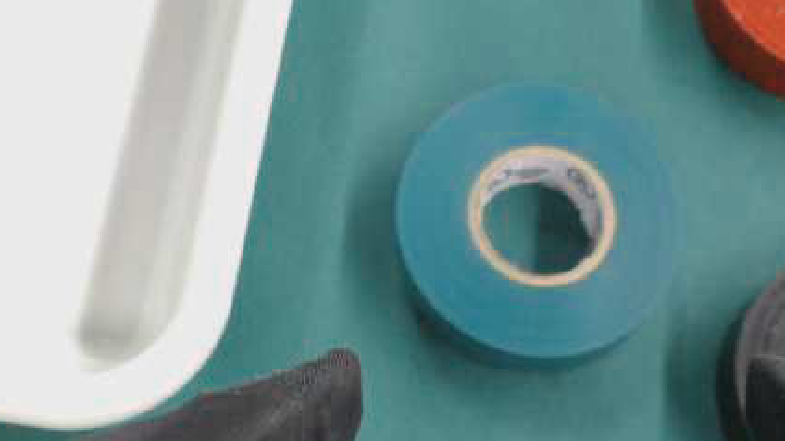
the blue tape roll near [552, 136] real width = 6.9cm
